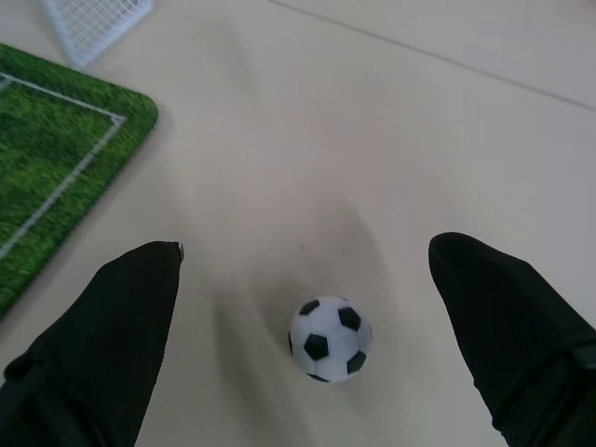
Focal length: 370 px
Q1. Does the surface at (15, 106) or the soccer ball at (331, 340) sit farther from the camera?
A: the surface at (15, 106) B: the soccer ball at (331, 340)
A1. A

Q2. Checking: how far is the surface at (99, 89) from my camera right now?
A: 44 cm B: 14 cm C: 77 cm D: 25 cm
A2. B

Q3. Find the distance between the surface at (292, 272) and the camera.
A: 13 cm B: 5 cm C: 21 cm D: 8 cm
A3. A

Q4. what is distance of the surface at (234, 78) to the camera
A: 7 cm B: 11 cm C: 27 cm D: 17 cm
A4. D

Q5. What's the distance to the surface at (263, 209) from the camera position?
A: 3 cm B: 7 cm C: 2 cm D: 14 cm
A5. D

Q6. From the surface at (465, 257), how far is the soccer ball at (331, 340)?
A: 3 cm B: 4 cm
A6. B

